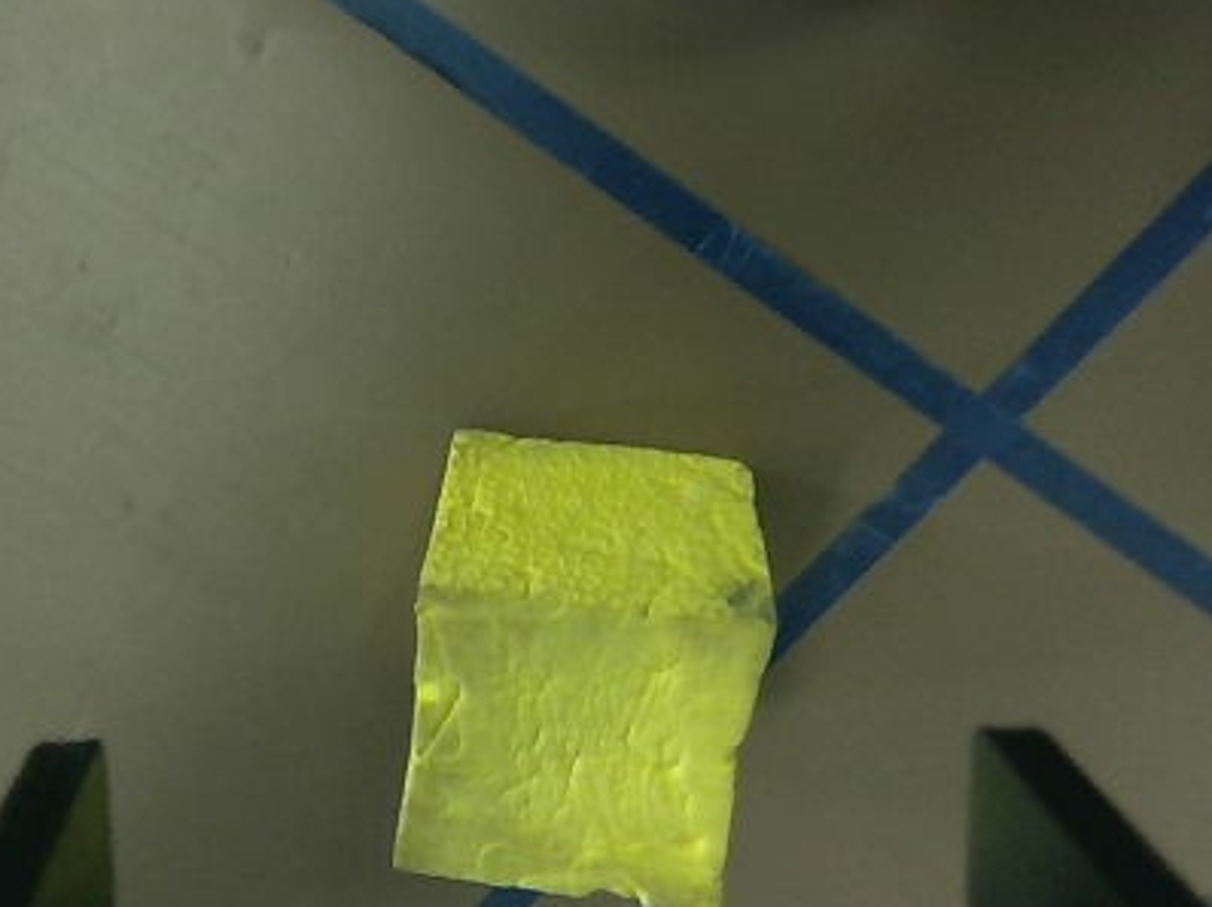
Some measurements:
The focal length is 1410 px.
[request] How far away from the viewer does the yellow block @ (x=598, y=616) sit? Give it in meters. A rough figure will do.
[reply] 0.23
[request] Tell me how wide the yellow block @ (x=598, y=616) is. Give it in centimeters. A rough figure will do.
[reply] 6
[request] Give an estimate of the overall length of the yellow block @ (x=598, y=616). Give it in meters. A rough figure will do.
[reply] 0.08
